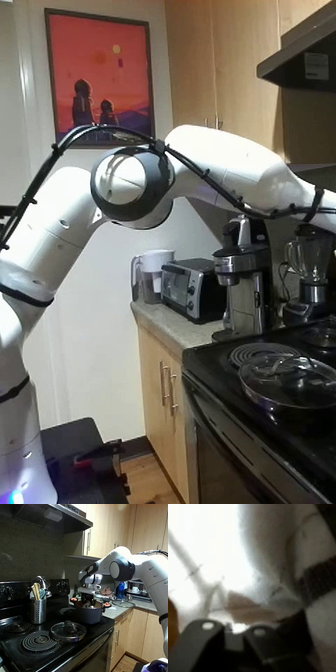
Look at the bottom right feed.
Prompt: Report the depth value at the white towel at pixel (204, 520). Give it in inches. Leave out the unit.
Response: 4.8

Prompt: Depth to the point at (220, 526), please. Give it in inches. Leave out the unit.
Response: 4.8

Prompt: What's the camera depth reading for the point at (301, 552)? Give it in inches. Leave out the unit.
Response: 4.5

Prompt: So how far away from us is the point at (197, 576) in this picture? Give it in inches. Leave out the unit.
Response: 5.2

Prompt: Give the depth of the point at (196, 649) relative to the camera. Give it in inches. Leave out the unit.
Response: 4.4

Prompt: what depth is the point at (314, 549) at
Give it in inches. Leave out the unit.
Response: 4.4

Prompt: How far away from the viewer does the point at (209, 638) sit? Give it in inches. Leave out the unit.
Response: 4.6

